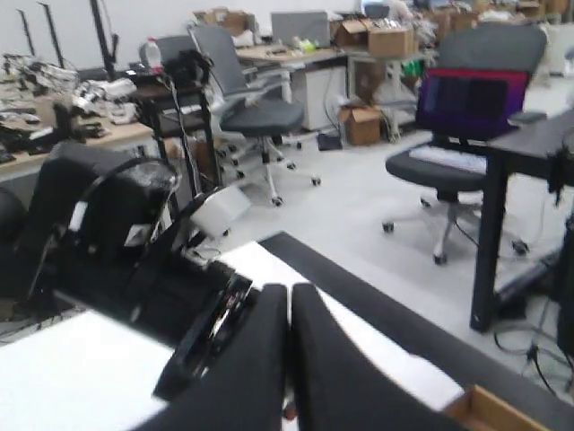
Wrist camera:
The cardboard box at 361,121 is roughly 0.26 m across.
